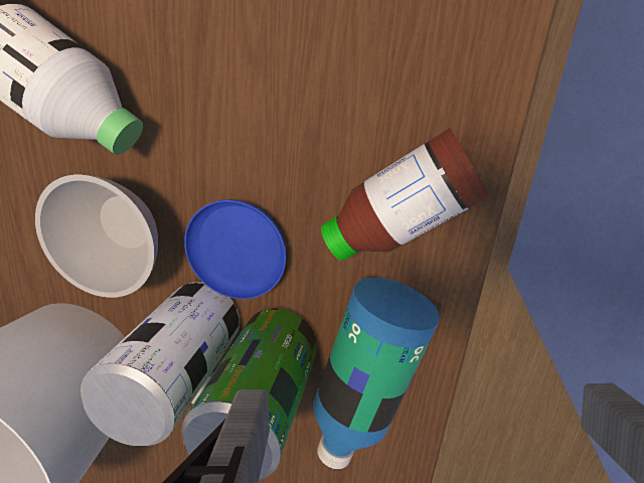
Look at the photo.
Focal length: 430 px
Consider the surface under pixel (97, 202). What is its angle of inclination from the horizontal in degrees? 52 deg
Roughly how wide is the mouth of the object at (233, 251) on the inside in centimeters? 8 cm
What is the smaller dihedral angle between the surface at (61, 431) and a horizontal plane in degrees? 85 deg
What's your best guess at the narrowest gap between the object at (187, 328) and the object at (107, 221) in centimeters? 2 cm
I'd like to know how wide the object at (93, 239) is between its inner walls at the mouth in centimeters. 9 cm
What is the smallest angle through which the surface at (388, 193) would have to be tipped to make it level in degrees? 34 deg
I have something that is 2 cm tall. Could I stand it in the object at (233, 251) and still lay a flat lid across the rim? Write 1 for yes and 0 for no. 0
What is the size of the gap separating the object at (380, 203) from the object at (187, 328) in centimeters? 11 cm
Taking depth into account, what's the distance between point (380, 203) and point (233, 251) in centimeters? 14 cm
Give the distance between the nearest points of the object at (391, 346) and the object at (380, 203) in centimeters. 2 cm
